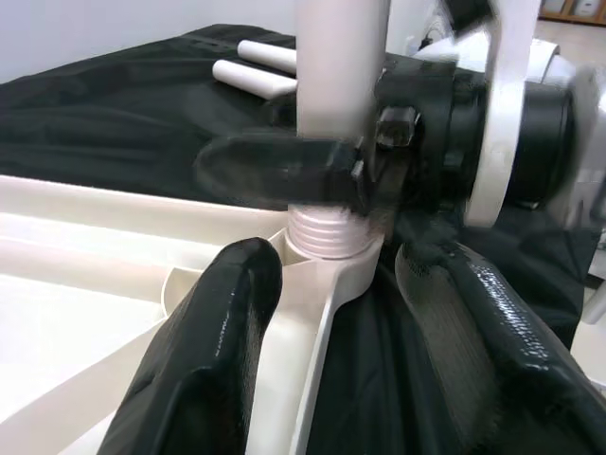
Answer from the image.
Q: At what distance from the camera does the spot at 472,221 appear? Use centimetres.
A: roughly 13.9cm
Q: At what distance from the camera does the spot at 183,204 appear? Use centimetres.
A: roughly 21.0cm
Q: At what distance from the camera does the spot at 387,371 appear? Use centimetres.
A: roughly 17.7cm
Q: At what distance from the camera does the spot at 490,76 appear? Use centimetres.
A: roughly 12.0cm
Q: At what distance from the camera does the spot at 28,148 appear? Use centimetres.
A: roughly 31.3cm
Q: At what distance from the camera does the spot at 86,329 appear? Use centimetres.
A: roughly 17.6cm
